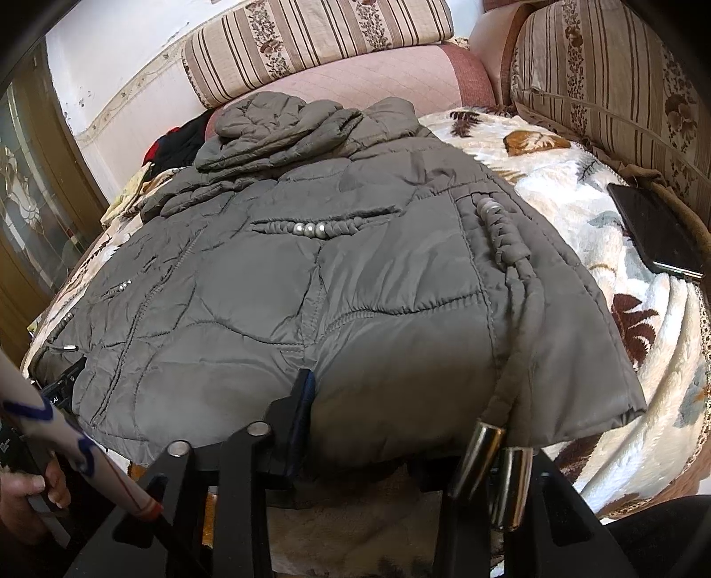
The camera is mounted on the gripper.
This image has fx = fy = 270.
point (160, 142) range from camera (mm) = 734
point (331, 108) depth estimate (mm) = 322
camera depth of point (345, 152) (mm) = 294
